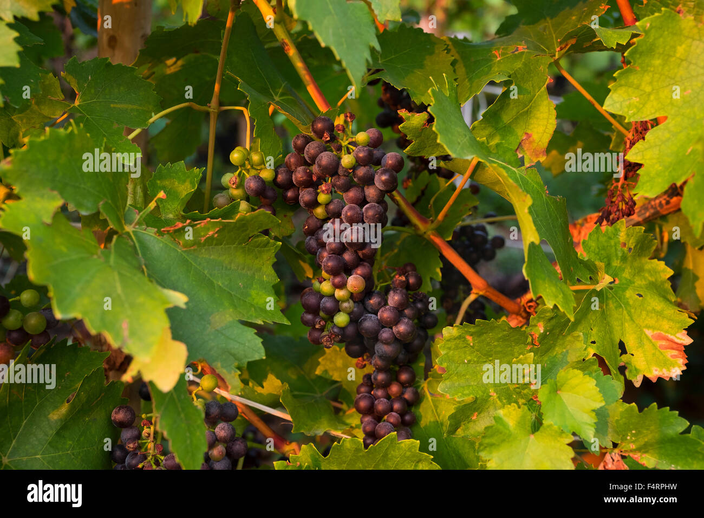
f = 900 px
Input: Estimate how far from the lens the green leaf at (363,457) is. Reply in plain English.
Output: It's 520 mm away.
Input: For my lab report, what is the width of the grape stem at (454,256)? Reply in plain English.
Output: About 7 mm.
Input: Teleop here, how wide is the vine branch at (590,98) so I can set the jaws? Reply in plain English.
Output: I'd say 3 mm.
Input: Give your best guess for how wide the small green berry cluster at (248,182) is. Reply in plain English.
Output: 31 mm, roughly.
